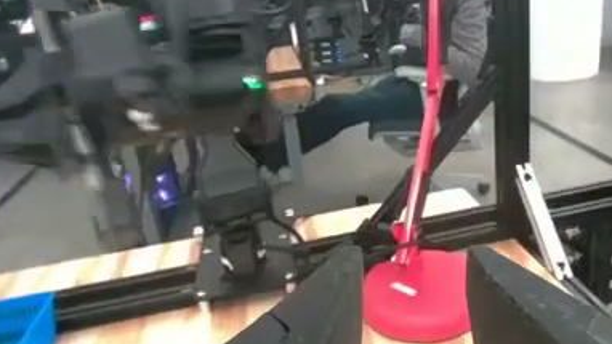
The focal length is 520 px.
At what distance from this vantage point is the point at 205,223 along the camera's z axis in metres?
0.625

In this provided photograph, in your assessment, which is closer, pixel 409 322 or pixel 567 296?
pixel 567 296

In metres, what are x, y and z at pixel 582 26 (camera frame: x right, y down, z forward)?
(1.919, -1.017, 3.392)

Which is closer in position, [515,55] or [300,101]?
[515,55]

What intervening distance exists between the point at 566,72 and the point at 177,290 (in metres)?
3.585

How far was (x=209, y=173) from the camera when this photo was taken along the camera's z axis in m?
0.606

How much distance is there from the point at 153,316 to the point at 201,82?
0.404 metres

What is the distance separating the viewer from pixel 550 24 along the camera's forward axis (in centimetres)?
341.3

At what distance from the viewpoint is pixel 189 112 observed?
1.185 ft

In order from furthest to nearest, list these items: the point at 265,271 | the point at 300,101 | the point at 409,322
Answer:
the point at 300,101 > the point at 265,271 > the point at 409,322

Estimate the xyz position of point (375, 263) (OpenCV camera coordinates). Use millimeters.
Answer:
(88, 113, 639)

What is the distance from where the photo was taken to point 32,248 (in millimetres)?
2903

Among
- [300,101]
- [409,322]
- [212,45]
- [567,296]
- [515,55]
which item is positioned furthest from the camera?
[300,101]

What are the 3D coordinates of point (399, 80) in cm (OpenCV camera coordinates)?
(43.9, -42.4, 238.1)

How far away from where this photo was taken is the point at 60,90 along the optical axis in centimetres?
33.5

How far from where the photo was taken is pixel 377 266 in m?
0.631

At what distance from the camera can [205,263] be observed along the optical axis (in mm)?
701

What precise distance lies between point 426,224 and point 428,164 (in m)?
0.164

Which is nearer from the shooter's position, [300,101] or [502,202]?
[502,202]

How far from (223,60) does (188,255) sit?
0.473 metres

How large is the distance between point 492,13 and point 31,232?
312.0 cm

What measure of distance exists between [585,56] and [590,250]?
3315 mm

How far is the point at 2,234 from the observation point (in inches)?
124.20
